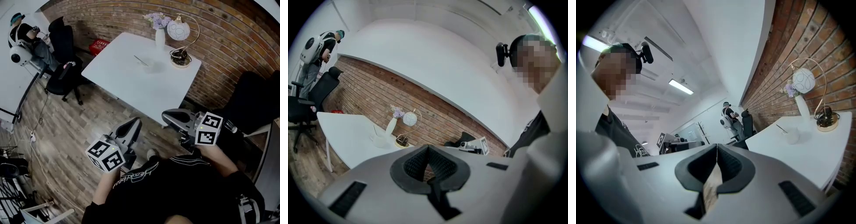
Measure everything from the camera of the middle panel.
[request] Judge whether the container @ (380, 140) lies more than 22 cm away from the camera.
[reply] yes
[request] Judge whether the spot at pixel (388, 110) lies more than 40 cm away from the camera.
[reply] yes
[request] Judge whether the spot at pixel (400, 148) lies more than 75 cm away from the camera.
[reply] no
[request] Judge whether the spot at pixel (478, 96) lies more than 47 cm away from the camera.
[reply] yes
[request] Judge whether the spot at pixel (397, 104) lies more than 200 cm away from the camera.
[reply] no
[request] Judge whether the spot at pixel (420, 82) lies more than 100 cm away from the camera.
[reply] no
